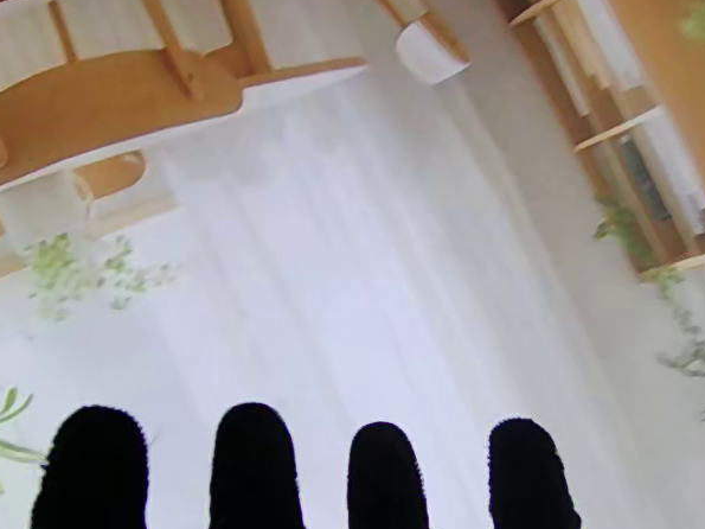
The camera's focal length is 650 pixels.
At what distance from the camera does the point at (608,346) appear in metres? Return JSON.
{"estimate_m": 0.455}
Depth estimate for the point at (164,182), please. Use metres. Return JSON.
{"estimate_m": 0.410}
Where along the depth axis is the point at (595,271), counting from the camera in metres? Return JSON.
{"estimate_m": 0.470}
